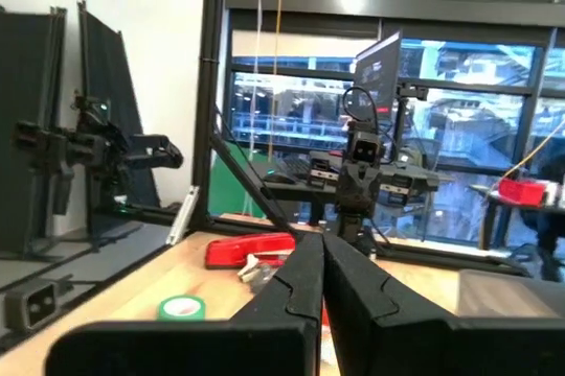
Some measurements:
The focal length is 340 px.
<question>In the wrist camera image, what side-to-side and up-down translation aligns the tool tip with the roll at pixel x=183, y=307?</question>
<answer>left: 6.1in, down: 9.7in</answer>
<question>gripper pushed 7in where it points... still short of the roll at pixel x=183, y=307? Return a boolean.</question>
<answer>true</answer>
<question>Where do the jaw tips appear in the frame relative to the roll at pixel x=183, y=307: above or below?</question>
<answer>above</answer>
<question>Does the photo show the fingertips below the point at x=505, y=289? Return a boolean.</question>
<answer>false</answer>
